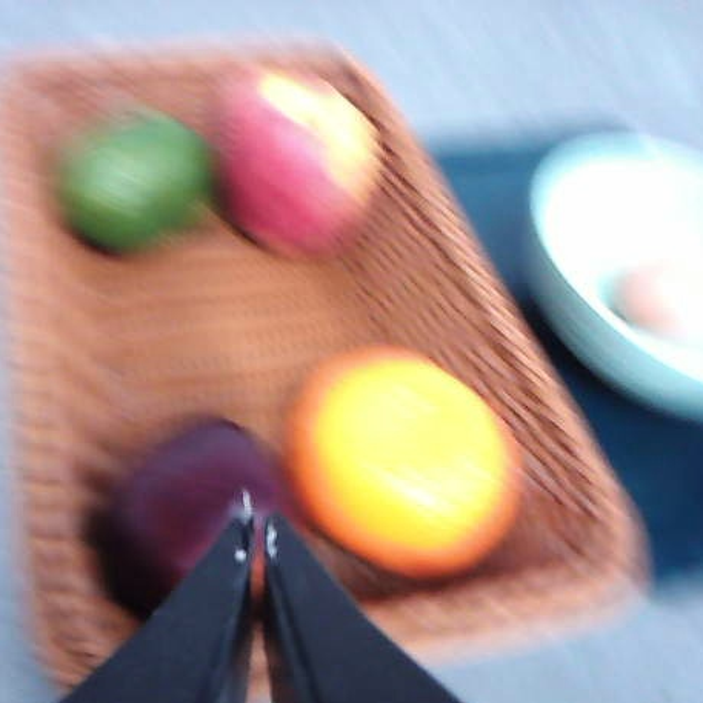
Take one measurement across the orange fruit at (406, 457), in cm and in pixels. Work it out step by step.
Real size ≈ 7.3 cm
Edges: (347, 546), (458, 380)
Size in the image = √((458 − 347)² + (546 − 380)²) = 200 px
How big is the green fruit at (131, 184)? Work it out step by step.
Real size ≈ 7.3 cm
Edges: (65, 212), (210, 152)
Size in the image = √((210 − 65)² + (212 − 152)²) = 157 px
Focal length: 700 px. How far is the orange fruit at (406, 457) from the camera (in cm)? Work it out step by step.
Distance = focal length × real size ÷ size in the image = 700 × 7.3 ÷ 200 = 25.6 cm
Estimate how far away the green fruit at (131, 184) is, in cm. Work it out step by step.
Distance = focal length × real size ÷ size in the image = 700 × 7.3 ÷ 157 = 32.5 cm
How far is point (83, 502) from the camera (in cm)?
23.1
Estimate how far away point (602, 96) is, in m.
0.513
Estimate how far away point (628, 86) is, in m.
0.524
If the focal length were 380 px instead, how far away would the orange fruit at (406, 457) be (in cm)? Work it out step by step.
Distance = focal length × real size ÷ size in the image = 380 × 7.3 ÷ 200 = 13.9 cm
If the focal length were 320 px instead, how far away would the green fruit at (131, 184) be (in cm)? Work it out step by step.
Distance = focal length × real size ÷ size in the image = 320 × 7.3 ÷ 157 = 14.9 cm
